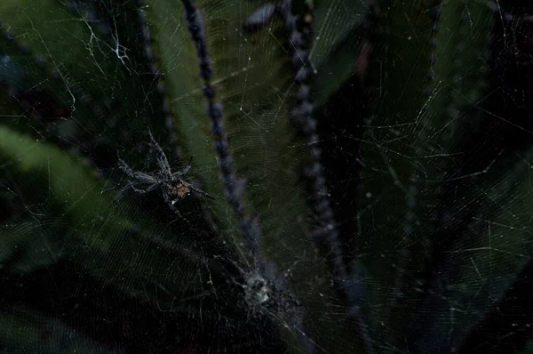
### So how far away from us is the spider located at <161, 179> in this picture?
about 21.2 cm

### What distance separates the point at <405, 250> from the camera?
about 19.7 cm

### Please tell me the depth of the point at <9, 188> as seen from the camera.
about 21.1 cm

### Give me the range from the camera to the point at <384, 173>.
about 19.5 cm

### For this image, determine the depth of the point at <346, 73>.
about 18.7 cm

### Could you tell me how far apart the spider located at <161, 179> and the point at <9, 188> really are?
about 5.4 cm

### What distance separates the point at <384, 173> from the point at <405, 250>?
about 2.6 cm

